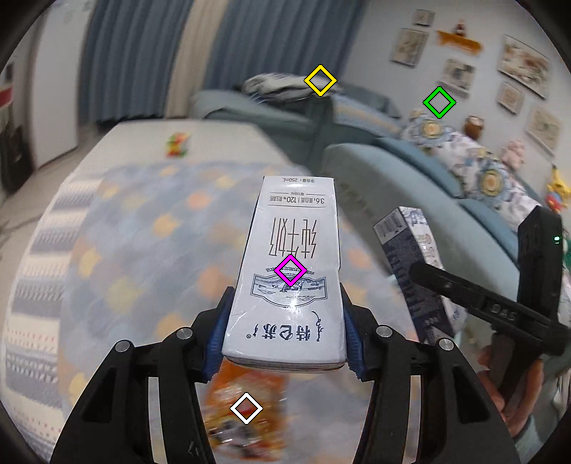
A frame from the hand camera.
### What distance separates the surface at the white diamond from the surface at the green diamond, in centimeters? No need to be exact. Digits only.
211

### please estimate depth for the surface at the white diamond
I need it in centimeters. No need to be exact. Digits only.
18

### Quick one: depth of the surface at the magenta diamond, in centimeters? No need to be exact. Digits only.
11

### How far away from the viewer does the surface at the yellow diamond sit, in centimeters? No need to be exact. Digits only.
131

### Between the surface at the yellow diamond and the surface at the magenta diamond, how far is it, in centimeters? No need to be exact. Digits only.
170

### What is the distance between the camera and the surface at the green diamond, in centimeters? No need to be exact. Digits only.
122

